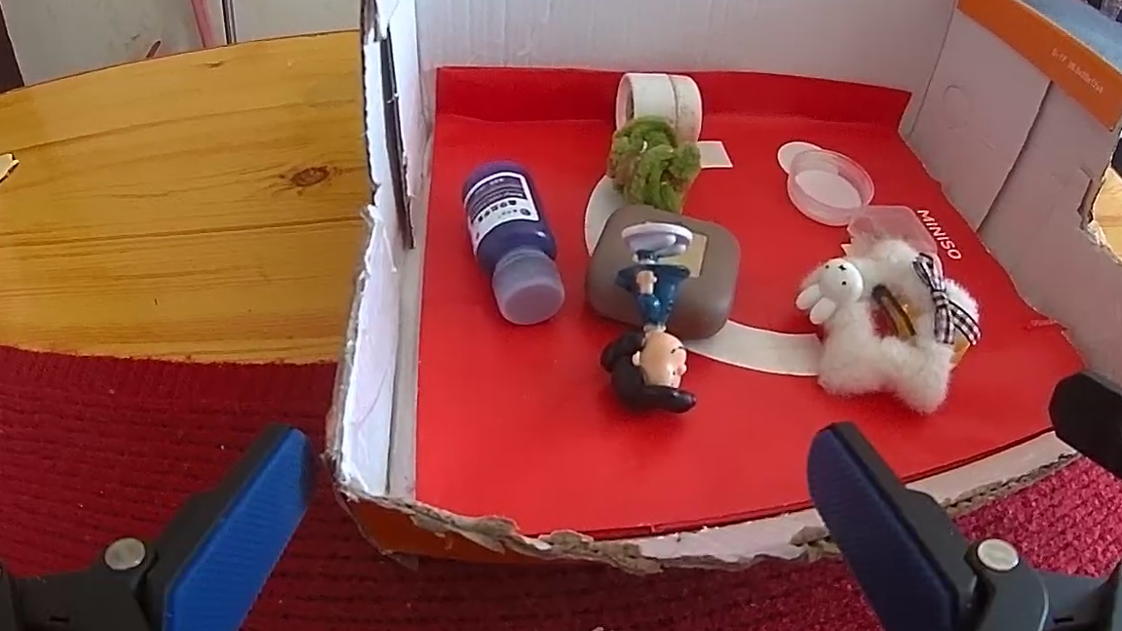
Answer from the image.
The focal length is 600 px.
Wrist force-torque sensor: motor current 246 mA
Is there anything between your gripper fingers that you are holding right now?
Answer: No, your gripper is open and isn't holding anything.
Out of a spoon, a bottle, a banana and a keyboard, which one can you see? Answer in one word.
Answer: Bottle
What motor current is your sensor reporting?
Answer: 246 mA
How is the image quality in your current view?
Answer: The scene is evenly lit and clear enough to make out the objects, though fine details look a little soft.
How wide is the blue bottle at (511,244) where the fingers would close on it? Roughly is fine.
Answer: 26 mm.
